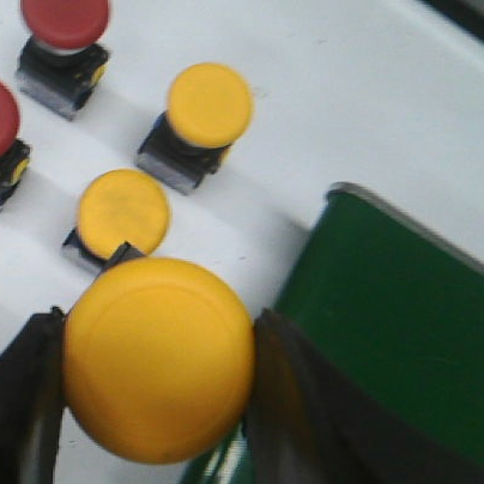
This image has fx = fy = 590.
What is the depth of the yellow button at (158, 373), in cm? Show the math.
Physical size ≈ 4.0 cm
Opposite edges: (158, 258), (158, 463)
Apparent size = 463 - 258 = 205 px
Distance from the camera = focal length × physical size / apparent size = 590 × 4.0 / 205 = 11.5 cm
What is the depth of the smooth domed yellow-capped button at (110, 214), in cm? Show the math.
Physical size ≈ 3.8 cm
Opposite edges: (77, 218), (169, 207)
Apparent size = √((169 - 77)² + (218 - 207)²) = 93 px
Distance from the camera = focal length × physical size / apparent size = 590 × 3.8 / 93 = 24.1 cm
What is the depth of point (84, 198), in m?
0.23
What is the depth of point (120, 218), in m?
0.23
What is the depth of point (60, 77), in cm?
28.3
